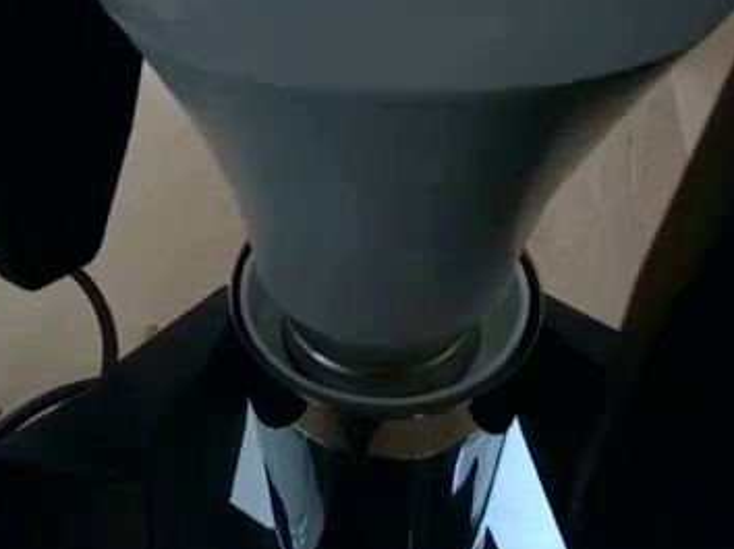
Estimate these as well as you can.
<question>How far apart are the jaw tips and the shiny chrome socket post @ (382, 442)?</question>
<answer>approximately 29 millimeters</answer>
